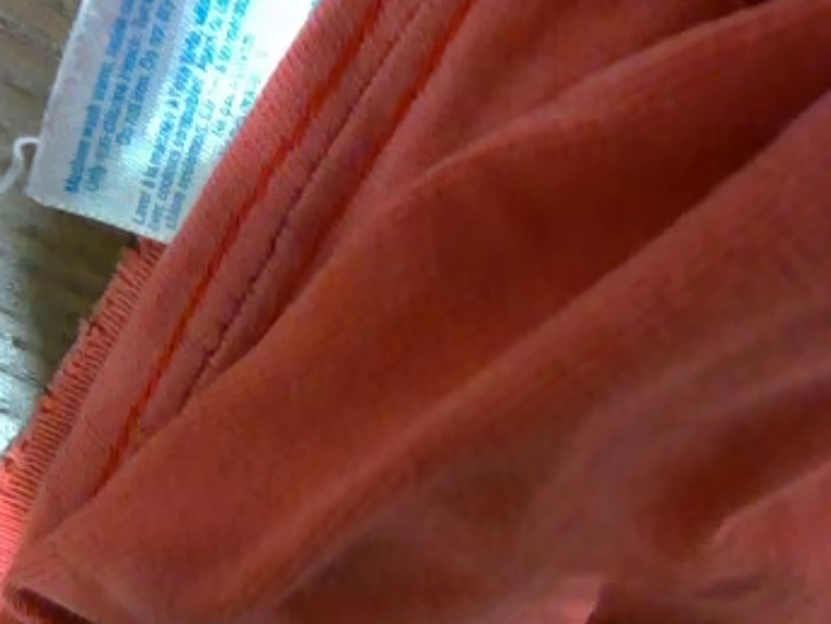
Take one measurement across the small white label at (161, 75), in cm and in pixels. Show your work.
Real size ≈ 1.7 cm
Endpoints: (69, 45), (250, 104)
Size in the image = √((250 − 69)² + (104 − 45)²) = 190 px
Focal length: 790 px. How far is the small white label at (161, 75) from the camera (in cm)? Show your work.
Distance from the camera = focal length × real size / size in the image = 790 × 1.7 / 190 = 7.1 cm
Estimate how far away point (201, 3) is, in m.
0.07
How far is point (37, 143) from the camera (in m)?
0.08
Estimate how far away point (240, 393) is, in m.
0.08
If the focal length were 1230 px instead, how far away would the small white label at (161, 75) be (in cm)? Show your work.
Distance from the camera = focal length × real size / size in the image = 1230 × 1.7 / 190 = 11.0 cm
